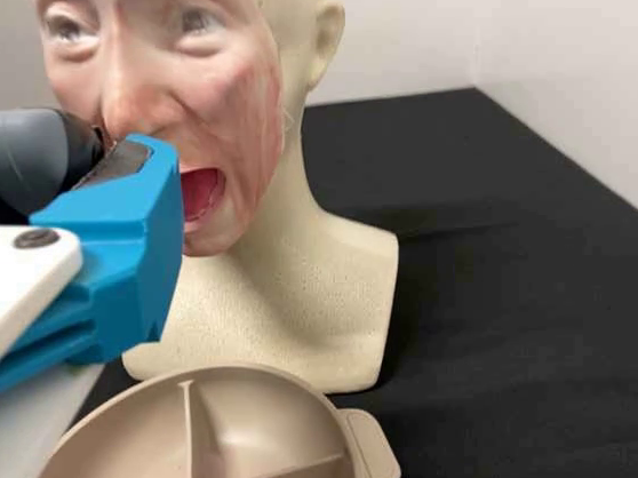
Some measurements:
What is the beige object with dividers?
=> A divided plate or bowl
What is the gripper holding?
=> It appears to be holding a thick, rounded dark grey object, possibly a handle.
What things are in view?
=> Mannequin head with a face mask, divided beige dish, blue and white gripper, dark grey object, black cloth, pale wall
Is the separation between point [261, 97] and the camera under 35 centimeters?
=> Yes
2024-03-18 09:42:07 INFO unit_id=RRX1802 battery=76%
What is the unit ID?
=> RRX1802
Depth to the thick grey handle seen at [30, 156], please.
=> Around 9.3 centimeters
